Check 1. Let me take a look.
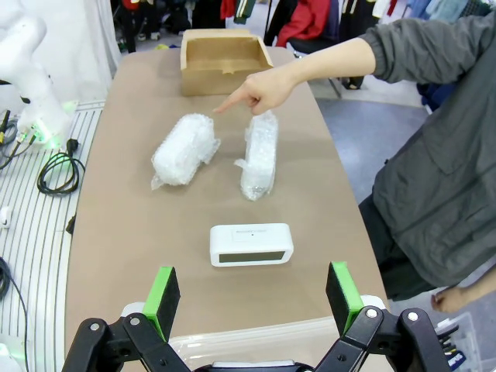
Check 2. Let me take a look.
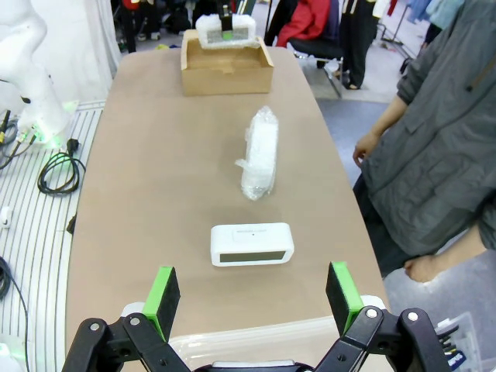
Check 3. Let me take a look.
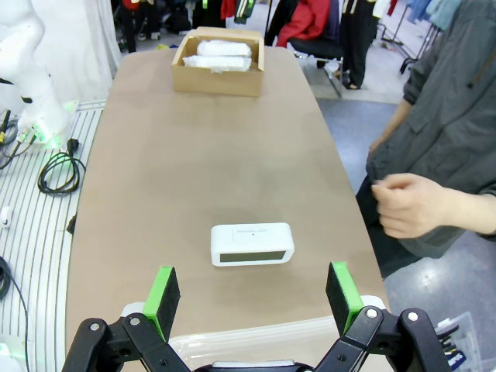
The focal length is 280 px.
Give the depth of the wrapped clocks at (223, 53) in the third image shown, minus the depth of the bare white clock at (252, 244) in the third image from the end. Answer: 302mm
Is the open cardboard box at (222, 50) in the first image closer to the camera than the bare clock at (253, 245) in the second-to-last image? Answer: nope
